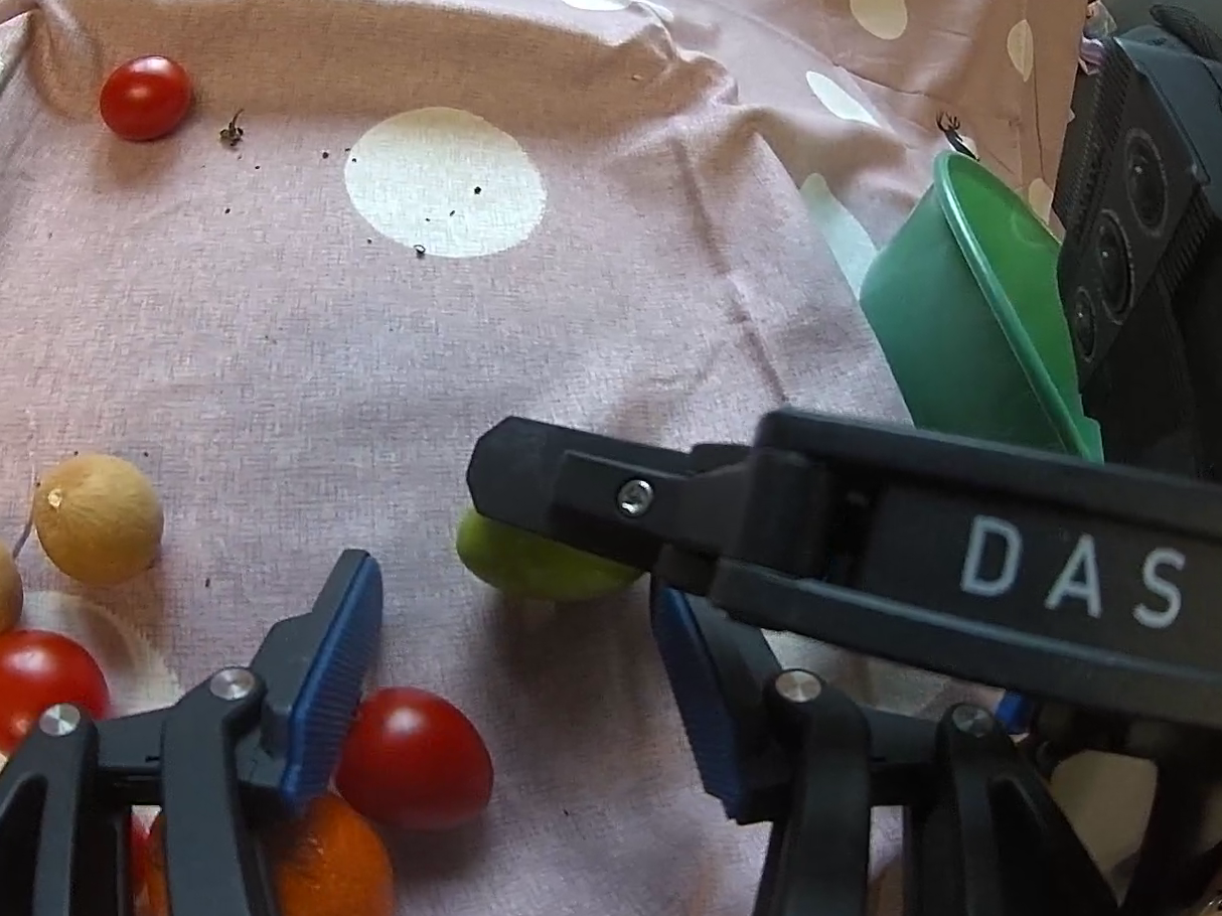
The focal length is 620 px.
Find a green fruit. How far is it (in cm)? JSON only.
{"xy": [523, 563], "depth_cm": 10.9}
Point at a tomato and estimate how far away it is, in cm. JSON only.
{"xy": [418, 767], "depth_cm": 9.0}
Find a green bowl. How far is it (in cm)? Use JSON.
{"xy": [960, 299], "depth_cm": 14.7}
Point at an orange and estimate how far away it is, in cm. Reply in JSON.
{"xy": [328, 859], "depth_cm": 7.0}
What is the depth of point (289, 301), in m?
0.150
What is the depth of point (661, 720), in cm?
12.8
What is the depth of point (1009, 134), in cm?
42.9
